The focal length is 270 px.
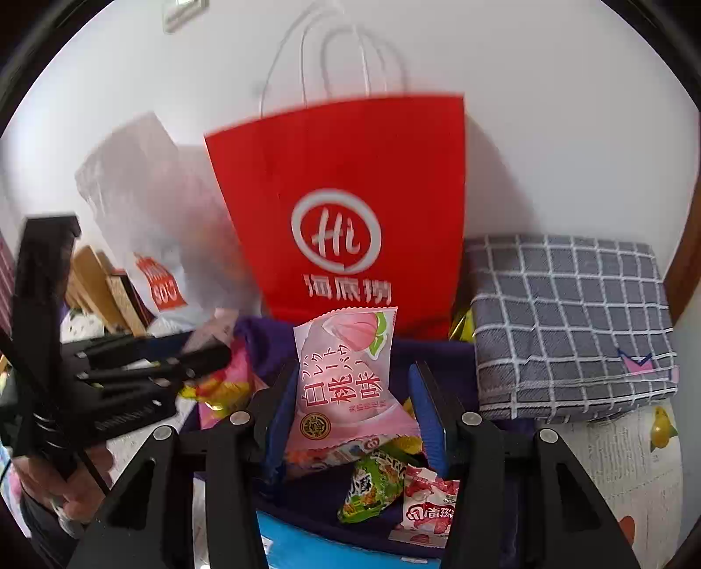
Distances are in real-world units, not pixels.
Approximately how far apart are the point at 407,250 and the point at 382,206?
0.150 ft

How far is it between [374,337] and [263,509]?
179mm

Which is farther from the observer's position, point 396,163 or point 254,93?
point 254,93

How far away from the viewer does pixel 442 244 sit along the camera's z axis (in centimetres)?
22.1

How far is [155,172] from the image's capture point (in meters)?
0.216

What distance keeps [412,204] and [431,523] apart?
25.8 cm

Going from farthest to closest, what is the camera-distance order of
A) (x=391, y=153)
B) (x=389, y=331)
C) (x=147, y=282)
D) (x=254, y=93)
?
1. (x=147, y=282)
2. (x=254, y=93)
3. (x=391, y=153)
4. (x=389, y=331)

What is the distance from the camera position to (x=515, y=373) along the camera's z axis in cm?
20.9

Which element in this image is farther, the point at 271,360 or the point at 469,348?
the point at 271,360

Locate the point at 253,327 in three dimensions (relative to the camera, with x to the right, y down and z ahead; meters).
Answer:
(-0.132, 0.038, 0.330)

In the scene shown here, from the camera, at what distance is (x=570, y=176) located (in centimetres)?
23.1

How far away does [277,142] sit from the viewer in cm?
18.7

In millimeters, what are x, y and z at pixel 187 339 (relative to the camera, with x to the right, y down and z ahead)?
(-133, 33, 182)

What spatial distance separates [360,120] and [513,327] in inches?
9.32

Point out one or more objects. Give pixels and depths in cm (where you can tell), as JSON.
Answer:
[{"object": "pink peach-flavour snack packet", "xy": [351, 377], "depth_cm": 10.4}, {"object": "red paper bag", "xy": [346, 206], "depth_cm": 21.5}, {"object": "green packet", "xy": [373, 486], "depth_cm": 16.1}, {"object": "folded grey checked cloth", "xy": [570, 324], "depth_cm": 23.4}, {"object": "blue box", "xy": [316, 547]}, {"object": "red-white packet", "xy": [427, 508], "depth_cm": 16.2}]

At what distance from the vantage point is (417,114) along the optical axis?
6.12 inches

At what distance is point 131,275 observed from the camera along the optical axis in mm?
332

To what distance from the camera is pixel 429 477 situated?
17.6 cm
